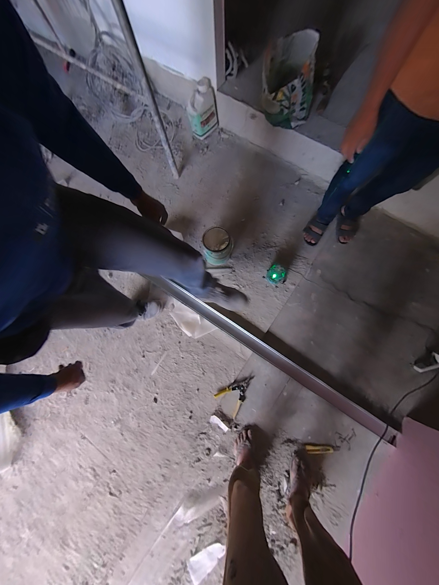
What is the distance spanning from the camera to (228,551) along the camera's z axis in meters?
0.503

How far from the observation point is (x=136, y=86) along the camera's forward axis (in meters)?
1.473

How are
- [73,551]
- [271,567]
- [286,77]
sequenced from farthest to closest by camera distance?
[286,77] → [73,551] → [271,567]

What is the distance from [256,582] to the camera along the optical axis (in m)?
0.450

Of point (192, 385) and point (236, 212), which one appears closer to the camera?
point (192, 385)

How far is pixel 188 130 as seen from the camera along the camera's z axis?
1455 millimetres

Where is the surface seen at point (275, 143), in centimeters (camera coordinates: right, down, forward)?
(38.4, -102.1, 137.9)

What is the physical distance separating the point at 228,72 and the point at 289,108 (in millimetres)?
516

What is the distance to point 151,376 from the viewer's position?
3.790 feet

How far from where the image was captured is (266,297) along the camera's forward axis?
123.2cm

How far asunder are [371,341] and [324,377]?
0.354m

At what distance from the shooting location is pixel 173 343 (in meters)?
1.188

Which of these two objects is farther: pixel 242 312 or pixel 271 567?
pixel 242 312

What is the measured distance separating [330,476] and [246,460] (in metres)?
0.451

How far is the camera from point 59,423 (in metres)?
1.134

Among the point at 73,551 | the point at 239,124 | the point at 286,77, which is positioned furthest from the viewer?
the point at 239,124

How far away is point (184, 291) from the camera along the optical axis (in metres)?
1.239

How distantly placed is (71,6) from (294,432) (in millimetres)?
2987

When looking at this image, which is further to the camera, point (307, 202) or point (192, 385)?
point (307, 202)

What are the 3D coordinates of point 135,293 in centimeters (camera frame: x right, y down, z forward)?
(-53.5, 0.7, 128.8)

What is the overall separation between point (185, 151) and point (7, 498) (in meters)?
2.353

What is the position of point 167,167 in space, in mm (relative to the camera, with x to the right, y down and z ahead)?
(-366, -880, 1419)

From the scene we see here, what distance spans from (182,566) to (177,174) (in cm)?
215.3
